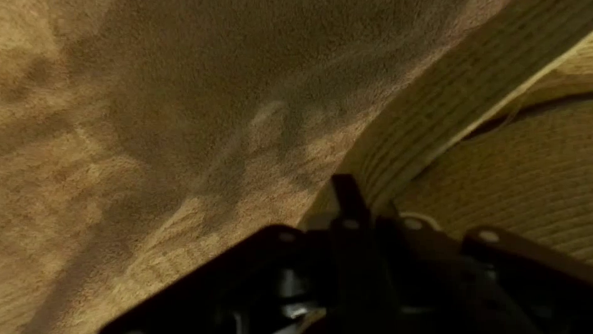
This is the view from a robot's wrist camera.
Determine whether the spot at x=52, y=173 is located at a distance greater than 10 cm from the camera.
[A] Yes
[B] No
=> [A] Yes
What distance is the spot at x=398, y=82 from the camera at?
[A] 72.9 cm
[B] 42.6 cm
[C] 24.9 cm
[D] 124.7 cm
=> [B] 42.6 cm
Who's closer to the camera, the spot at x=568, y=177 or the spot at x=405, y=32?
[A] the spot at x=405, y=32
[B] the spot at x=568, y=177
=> [B] the spot at x=568, y=177
